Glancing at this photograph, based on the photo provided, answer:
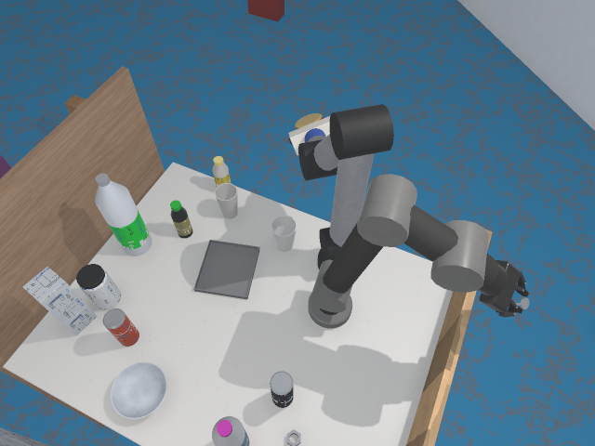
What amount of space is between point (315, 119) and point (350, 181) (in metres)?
0.409

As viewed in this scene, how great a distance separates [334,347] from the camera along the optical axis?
1.208 meters

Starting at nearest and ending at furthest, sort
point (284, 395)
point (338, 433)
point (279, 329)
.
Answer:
point (284, 395) < point (338, 433) < point (279, 329)

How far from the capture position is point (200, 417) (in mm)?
1107

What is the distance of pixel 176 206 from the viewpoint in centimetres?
128.5

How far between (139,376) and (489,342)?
1667 millimetres

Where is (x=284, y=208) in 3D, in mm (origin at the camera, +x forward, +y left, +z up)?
(1462, 40, 46)

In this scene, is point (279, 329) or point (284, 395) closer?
point (284, 395)

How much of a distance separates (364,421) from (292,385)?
0.225 m

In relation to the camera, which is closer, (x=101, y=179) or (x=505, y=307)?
(x=505, y=307)

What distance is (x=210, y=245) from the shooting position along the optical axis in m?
1.378

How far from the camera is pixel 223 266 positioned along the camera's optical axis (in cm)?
133.9

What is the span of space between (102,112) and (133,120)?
13.8 cm

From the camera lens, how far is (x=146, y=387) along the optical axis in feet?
3.747

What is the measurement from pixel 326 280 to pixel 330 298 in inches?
1.88

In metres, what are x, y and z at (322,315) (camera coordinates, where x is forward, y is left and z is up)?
(1.221, -0.066, -0.248)

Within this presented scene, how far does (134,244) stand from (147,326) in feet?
0.785

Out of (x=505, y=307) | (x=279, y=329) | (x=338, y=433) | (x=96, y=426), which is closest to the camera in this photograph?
(x=505, y=307)

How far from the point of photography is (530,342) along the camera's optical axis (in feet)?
7.113

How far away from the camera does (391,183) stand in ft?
2.698

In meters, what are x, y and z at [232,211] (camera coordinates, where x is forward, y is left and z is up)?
(1.404, 0.199, 0.036)

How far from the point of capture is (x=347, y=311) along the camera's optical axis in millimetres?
1227

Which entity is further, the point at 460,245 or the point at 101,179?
the point at 101,179
